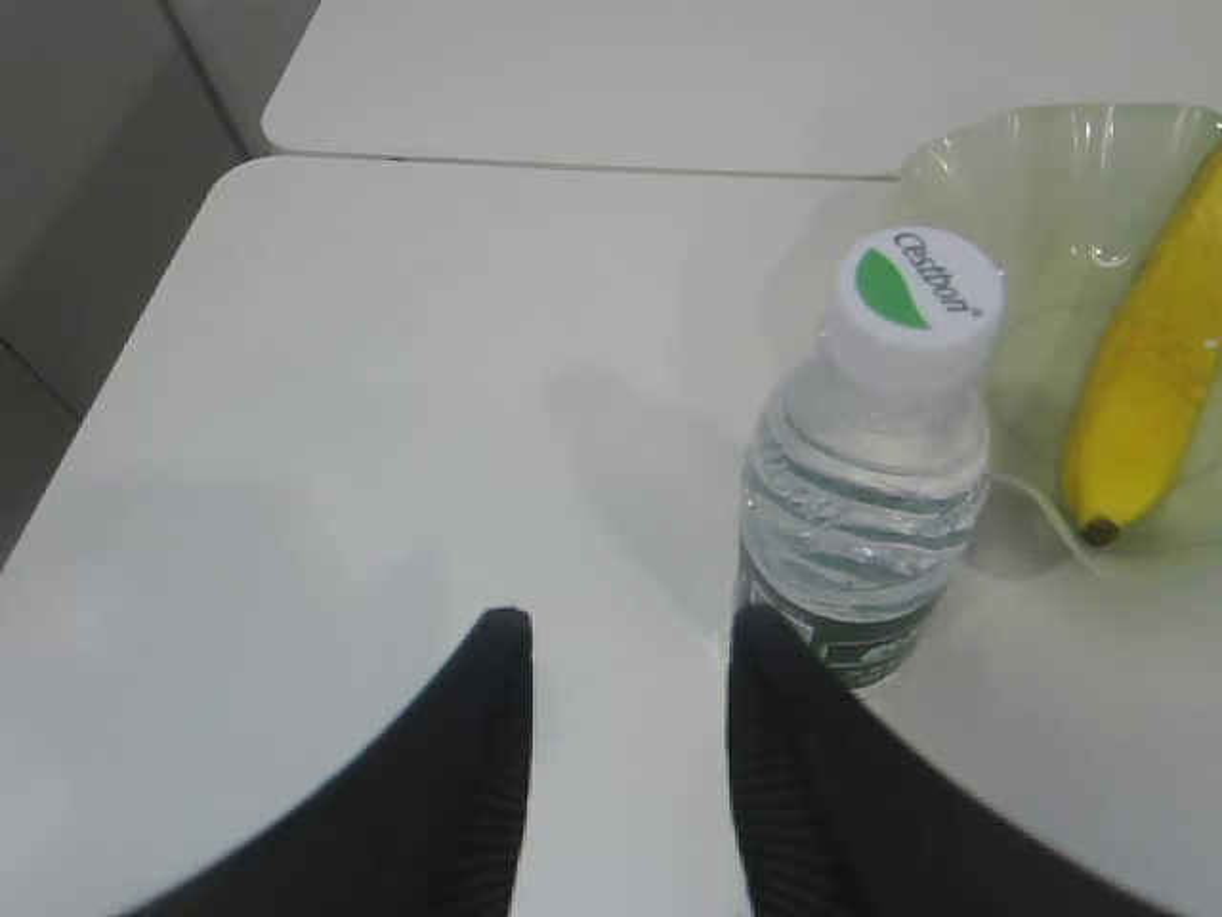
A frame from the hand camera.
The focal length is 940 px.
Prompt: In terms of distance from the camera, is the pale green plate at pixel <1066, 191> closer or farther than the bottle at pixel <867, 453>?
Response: farther

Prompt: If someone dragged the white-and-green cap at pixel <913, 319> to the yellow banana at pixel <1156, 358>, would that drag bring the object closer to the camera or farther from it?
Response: farther

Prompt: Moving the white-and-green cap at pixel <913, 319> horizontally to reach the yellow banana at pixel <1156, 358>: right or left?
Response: right

